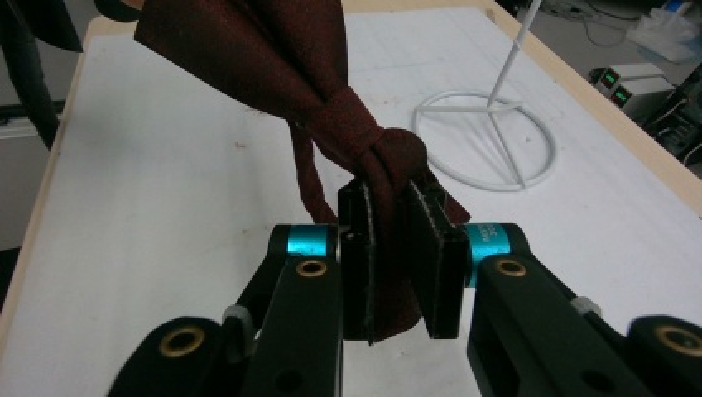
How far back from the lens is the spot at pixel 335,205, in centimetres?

27.9 centimetres

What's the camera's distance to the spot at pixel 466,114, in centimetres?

36.6 centimetres

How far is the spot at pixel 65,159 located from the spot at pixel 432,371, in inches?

12.8 inches

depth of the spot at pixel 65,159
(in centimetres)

29.4 centimetres

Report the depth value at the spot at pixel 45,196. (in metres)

0.271 metres

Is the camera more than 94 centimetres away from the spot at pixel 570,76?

no

